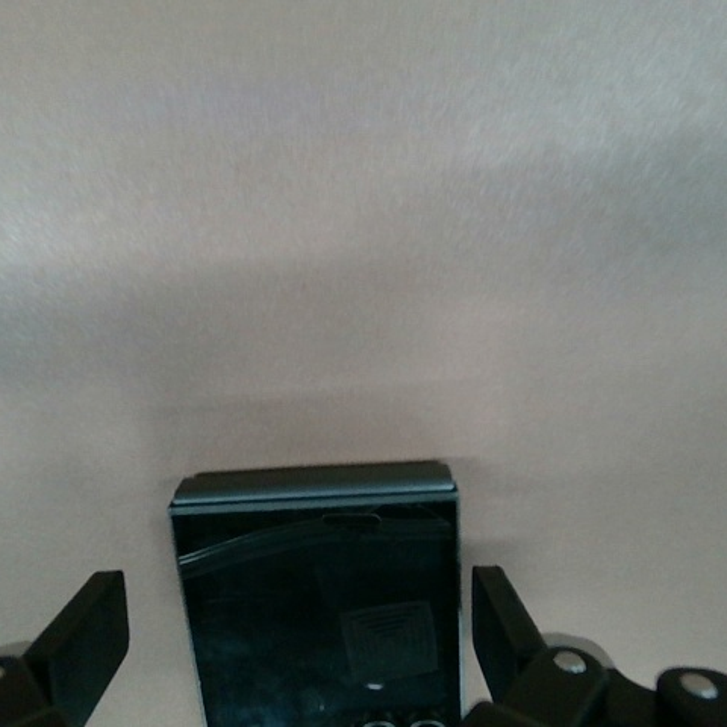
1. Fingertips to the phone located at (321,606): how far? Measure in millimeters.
Around 14 mm, I'd say.
